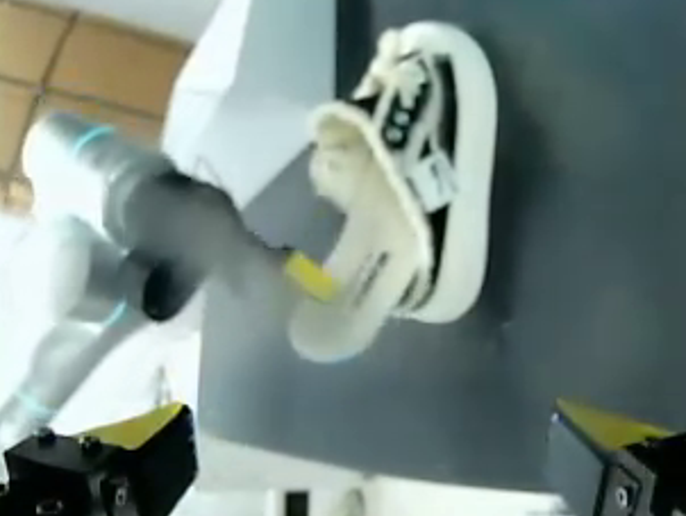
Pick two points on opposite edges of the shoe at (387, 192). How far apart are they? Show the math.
Actual span ≈ 13.9 cm
Edge pixels: (311, 184), (490, 204)
Apparent span = √((490 - 311)² + (204 - 184)²) = 180 px
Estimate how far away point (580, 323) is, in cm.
27.0
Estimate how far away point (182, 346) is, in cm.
135.8
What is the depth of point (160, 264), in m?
0.331
